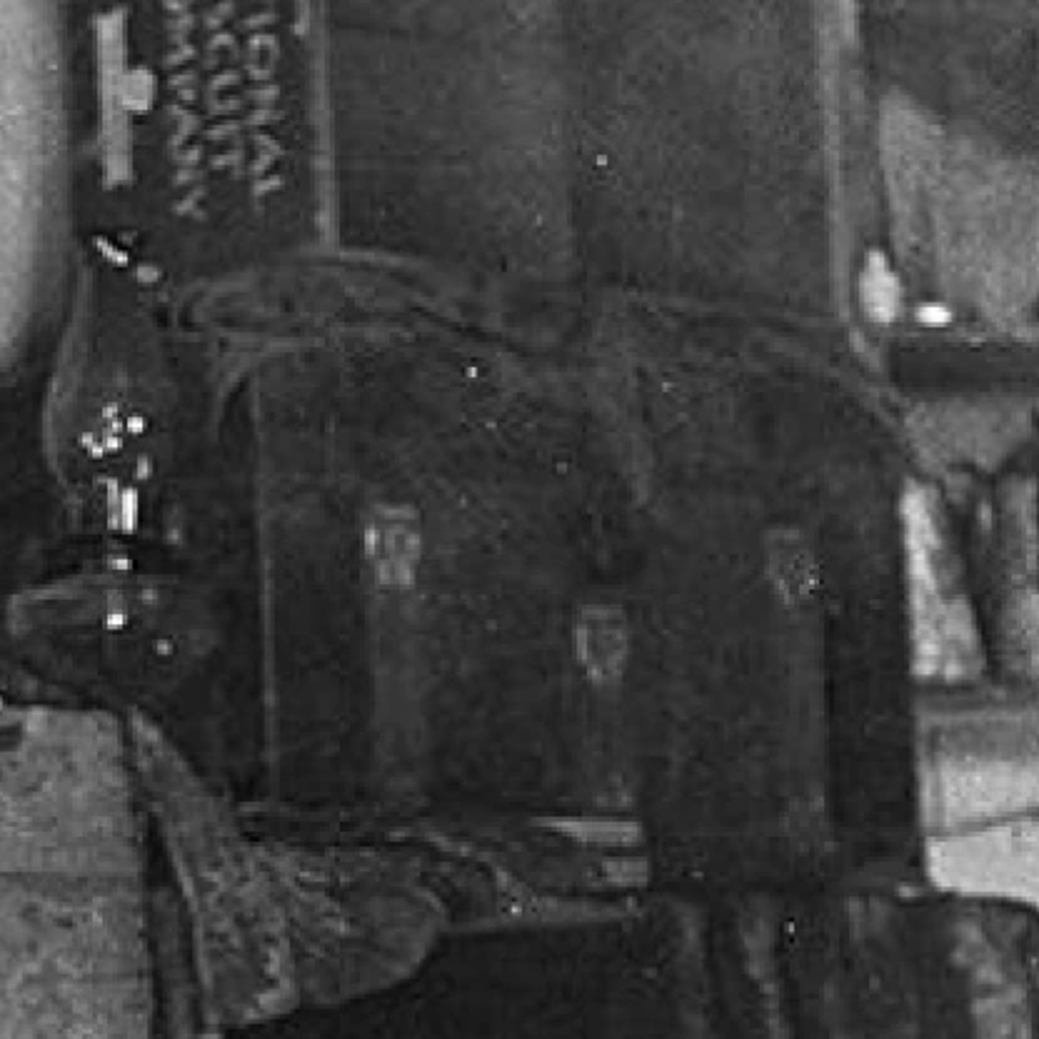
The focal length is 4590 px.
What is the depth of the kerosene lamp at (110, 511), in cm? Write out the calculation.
Endpoints: (132, 240), (56, 698)
Actual size ≈ 36.0 cm
Apparent size = √((132 − 56)² + (698 − 240)²) = 464 px
Distance = focal length × actual size ÷ apparent size = 4590 × 36.0 ÷ 464 = 356.1 cm
